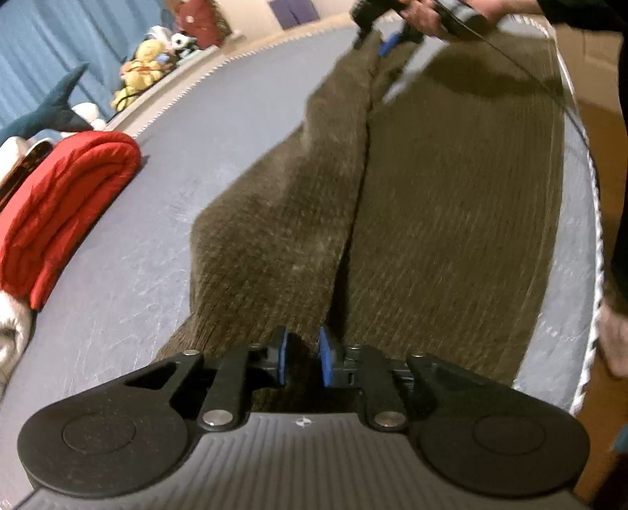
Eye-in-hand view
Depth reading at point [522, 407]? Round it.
Point [522, 407] sits about 0.06 metres away.

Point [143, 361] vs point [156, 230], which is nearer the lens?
Pretty sure it's point [143, 361].

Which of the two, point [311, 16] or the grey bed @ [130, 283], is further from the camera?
Point [311, 16] is farther.

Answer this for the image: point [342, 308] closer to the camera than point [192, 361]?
no

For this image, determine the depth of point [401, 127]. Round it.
Maybe 0.28 metres.

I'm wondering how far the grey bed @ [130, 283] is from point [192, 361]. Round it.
About 0.35 metres apart.

